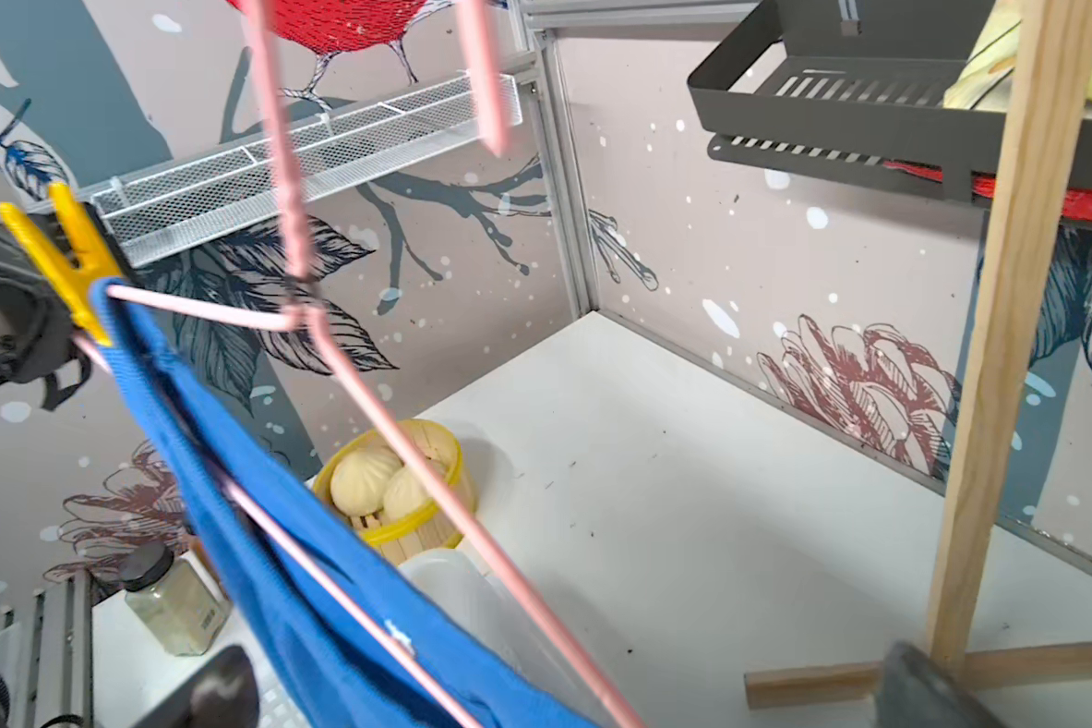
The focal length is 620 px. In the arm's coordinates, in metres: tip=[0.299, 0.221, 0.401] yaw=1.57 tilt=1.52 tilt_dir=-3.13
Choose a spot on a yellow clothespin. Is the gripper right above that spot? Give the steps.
Yellow clothespin: pixel (69, 278)
Spot straight below the gripper: below the image
Offset right in the image ≈ -0.180 m
Offset up in the image ≈ 0.142 m
Image right, in the arm's axes = (cos(yaw), sin(yaw)) = (cos(1.57), sin(1.57)) = (0.001, 1.000)
Image up, in the arm's axes = (-sin(yaw), cos(yaw)) = (-1.000, 0.001)
Move = offset right × image right + offset up × image up = -0.180 × (0.001, 1.000) + 0.142 × (-1.000, 0.001) = (-0.142, -0.180) m
Goal = tip + move = (0.299, 0.221) + (-0.142, -0.180) = (0.157, 0.041) m
Length of the move = √((-0.142)² + (-0.180)²) = 0.229 m
Lined up (within 0.02 m)? 0.229 ≥ 0.02, so no
